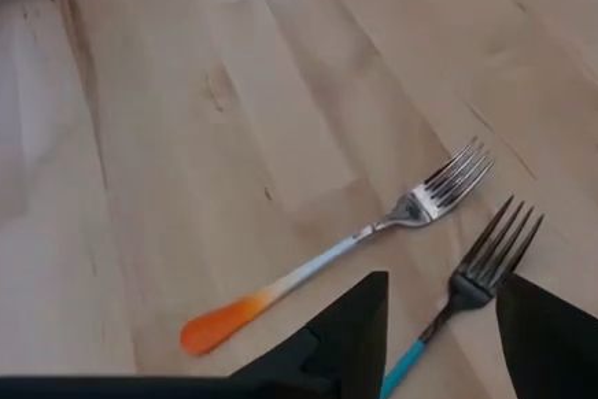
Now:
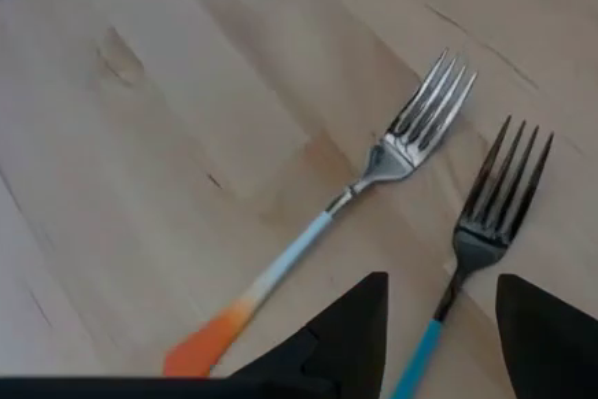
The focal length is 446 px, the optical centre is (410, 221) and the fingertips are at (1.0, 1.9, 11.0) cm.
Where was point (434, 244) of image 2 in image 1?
[432, 283]
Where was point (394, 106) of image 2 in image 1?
[425, 171]
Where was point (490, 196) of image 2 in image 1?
[487, 254]
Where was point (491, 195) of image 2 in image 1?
[488, 253]
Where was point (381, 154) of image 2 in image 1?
[408, 203]
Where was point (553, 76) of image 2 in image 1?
[553, 176]
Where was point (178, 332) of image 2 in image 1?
[202, 308]
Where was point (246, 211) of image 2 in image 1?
[287, 224]
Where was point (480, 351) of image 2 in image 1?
[449, 378]
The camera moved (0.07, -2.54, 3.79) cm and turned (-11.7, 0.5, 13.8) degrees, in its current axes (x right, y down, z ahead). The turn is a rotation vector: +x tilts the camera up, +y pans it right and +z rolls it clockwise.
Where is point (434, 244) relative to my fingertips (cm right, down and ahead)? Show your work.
Match in image 1: (432, 283)
Lens distortion: small
With the camera's turn undone = (432, 283) rotated by (11.7, -0.5, -13.8) degrees = (431, 186)
Shift in y = 186 − 244 = -58 px
Pixels from centre = 186 − 221 = -35 px
Depth = (focal length × move down − pixels from centre × move ahead) / shift = (446 × (-2.54) − (-35) × 3.79) / (-58) = (-1132.84 − (-132.65)) / (-58) = -1000.19 / (-58) = 17.2 cm
Right of the camera = (x − centre x) × depth / focal length = (434 − 410) × 17.2 / 446 = 0.9 cm
Down from the camera = (y − centre y) × depth / focal length = (244 − 221) × 17.2 / 446 = 0.9 cm
From the fingertips = (right, down, depth) − fingertips = (0.9, 0.9, 17.2) − (1.0, 1.9, 11.0) = (-0.1, -1.0, 6.2) cm
If I closed now, would that point be between the fingertips? no
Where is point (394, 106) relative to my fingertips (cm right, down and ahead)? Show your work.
Match in image 1: (425, 171)
Lens distortion: small
With the camera's turn undone = (425, 171) rotated by (11.7, -0.5, -13.8) degrees = (398, 74)
Shift in y = 74 − 106 = -32 px
Pixels from centre = 74 − 221 = -147 px
Depth = (focal length × move down − pixels from centre × move ahead) / shift = (446 × (-2.54) − (-147) × 3.79) / (-32) = (-1132.84 − (-557.13)) / (-32) = -575.71 / (-32) = 18.0 cm
Right of the camera = (x − centre x) × depth / focal length = (394 − 410) × 18.0 / 446 = -0.6 cm
Down from the camera = (y − centre y) × depth / focal length = (106 − 221) × 18.0 / 446 = -4.6 cm
From the fingertips = (right, down, depth) − fingertips = (-0.6, -4.6, 18.0) − (1.0, 1.9, 11.0) = (-1.6, -6.5, 7.0) cm
If I closed now, would that point be between the fingertips? no
